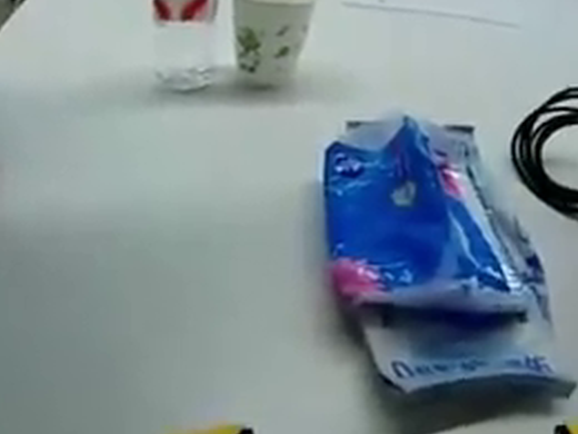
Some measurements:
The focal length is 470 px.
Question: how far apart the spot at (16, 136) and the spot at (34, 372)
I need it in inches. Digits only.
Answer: 8.0

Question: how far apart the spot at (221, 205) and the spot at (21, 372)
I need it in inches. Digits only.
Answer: 6.1

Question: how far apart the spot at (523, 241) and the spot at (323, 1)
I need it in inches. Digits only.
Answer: 16.7

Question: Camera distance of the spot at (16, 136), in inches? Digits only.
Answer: 12.9

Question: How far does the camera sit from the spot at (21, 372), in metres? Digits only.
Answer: 0.202

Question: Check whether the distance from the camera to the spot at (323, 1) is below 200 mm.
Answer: no

